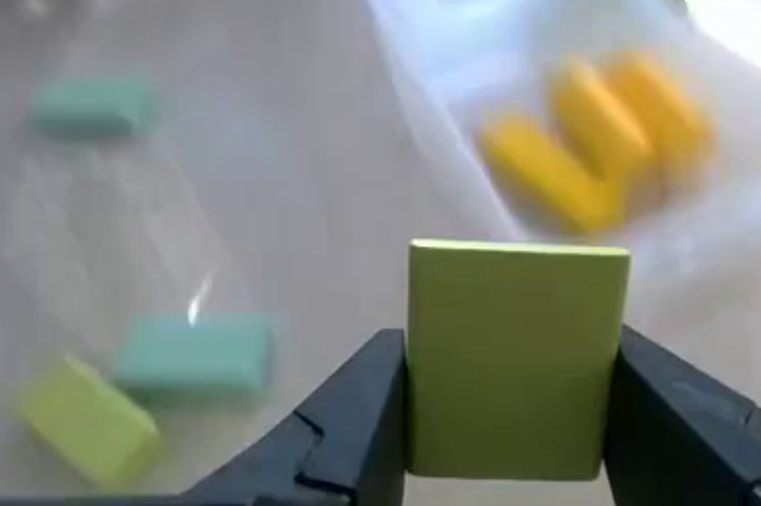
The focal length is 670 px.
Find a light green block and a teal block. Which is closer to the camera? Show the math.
Light green block: pixel (513, 305), depth ≈ 9.2 cm
Teal block: pixel (182, 356), depth ≈ 27.6 cm
Compare the depths: 9.2 < 27.6
Answer: light green block
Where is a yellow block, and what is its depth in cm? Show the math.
Pixel: (531, 162)
Edge pixels: (530, 197), (568, 155)
Apparent span = sqrt((568 - 530)^2 + (197 - 155)^2) = 57 px
Physical span ≈ 2.7 cm
Distance from the camera = focal length * physical span / apparent span = 670 * 2.7 / 57 = 31.7 cm
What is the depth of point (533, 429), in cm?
9.6
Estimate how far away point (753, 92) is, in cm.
35.5
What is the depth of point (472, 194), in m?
0.33
